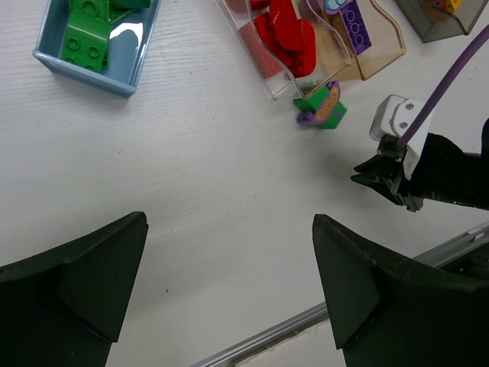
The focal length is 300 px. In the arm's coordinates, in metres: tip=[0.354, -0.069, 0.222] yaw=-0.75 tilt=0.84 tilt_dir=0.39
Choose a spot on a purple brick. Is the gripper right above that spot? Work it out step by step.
Purple brick: at (355, 27)
Going straight down, the gripper lands at: (157, 177)
Error right in the picture ≈ 0.253 m
Error up in the picture ≈ 0.188 m
Picture right, in the arm's axes = (cos(yaw), sin(yaw)) = (cos(-0.75), sin(-0.75)) = (0.732, -0.682)
Picture up, in the arm's axes = (-sin(yaw), cos(yaw)) = (0.682, 0.732)
Move = error right * picture right + error up * picture up = 0.253 * (0.732, -0.682) + 0.188 * (0.682, 0.732) = (0.313, -0.035) m
Target = tip + move = (0.354, -0.069) + (0.313, -0.035) = (0.667, -0.104) m
Length of the move = sqrt(0.313^2 + (-0.035)^2) = 0.315 m
Lined up (within 0.02 m)? 0.315 >= 0.02, so no
